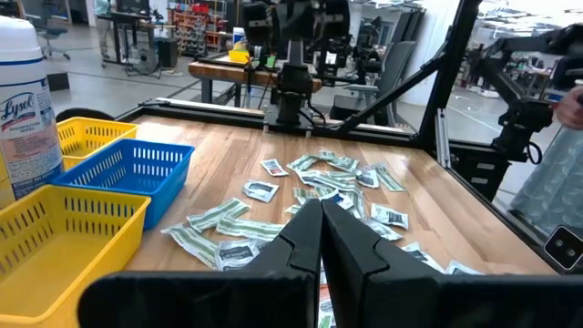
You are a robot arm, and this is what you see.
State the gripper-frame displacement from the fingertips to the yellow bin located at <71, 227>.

left by 25.5 cm / down by 11.7 cm / forward by 18.1 cm

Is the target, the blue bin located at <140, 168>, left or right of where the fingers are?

left

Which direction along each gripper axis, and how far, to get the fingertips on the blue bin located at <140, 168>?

left by 24.8 cm / down by 10.2 cm / forward by 33.0 cm

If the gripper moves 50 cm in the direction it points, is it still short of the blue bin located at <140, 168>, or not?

no

